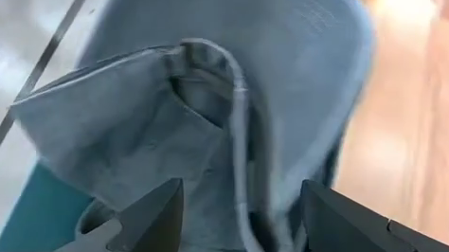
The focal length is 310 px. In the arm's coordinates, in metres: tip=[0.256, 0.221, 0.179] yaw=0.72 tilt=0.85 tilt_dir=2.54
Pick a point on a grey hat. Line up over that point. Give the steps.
Grey hat: at (198, 131)
Spot straight below the gripper: (272, 230)
Error right in the picture ≈ -0.053 m
Error up in the picture ≈ 0.081 m
Picture right, in the arm's axes = (cos(yaw), sin(yaw)) = (cos(0.72), sin(0.72)) = (0.752, 0.659)
Picture up, in the arm's axes = (-sin(yaw), cos(yaw)) = (-0.659, 0.752)
Move = error right × picture right + error up × picture up = -0.053 × (0.752, 0.659) + 0.081 × (-0.659, 0.752) = (-0.093, 0.026) m
Target = tip + move = (0.256, 0.221) + (-0.093, 0.026) = (0.163, 0.247) m
Length of the move = √((-0.093)² + 0.026²) = 0.097 m
Lined up to begin with (within 0.02 m)? 0.097 ≥ 0.02, so no
